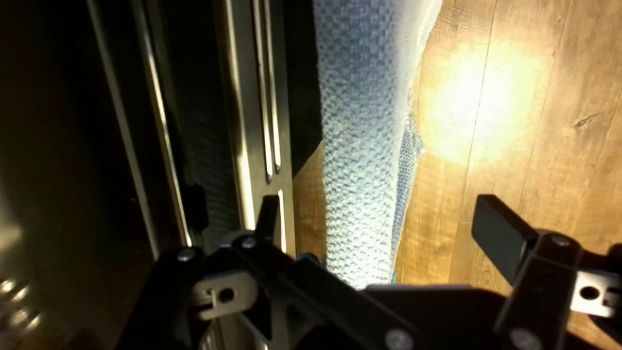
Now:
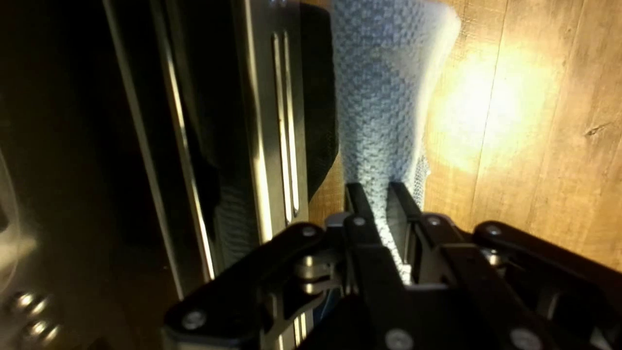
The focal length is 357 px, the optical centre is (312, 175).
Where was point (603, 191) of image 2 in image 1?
[592, 182]
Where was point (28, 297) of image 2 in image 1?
[9, 284]
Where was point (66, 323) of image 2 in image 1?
[49, 311]
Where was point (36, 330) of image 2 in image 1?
[19, 317]
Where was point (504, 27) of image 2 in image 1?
[495, 17]
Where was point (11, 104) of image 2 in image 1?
out of view
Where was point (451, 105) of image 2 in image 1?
[442, 96]
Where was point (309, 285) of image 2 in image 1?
moved
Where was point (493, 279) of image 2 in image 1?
on the gripper
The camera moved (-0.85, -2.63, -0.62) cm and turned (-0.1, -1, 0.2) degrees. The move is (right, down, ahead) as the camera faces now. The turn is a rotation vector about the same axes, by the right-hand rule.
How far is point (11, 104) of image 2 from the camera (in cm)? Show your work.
In image 1: out of view, so can't triangulate
Depth by eye ≈ 56.0 cm
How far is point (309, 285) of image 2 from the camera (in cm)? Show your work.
In image 1: it moved, so can't triangulate
Depth by eye ≈ 12.3 cm
